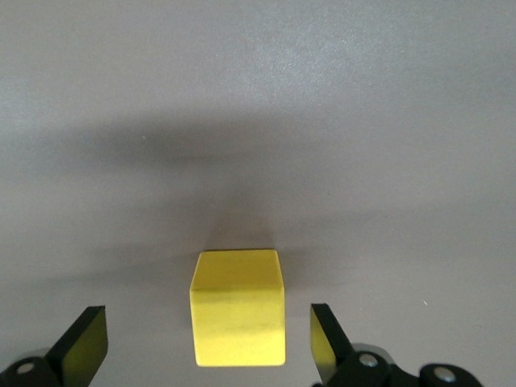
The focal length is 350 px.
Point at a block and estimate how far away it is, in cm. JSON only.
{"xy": [238, 307], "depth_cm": 18.3}
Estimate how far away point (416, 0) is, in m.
0.19
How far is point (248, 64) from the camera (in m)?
0.20
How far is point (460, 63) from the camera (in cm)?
19.4
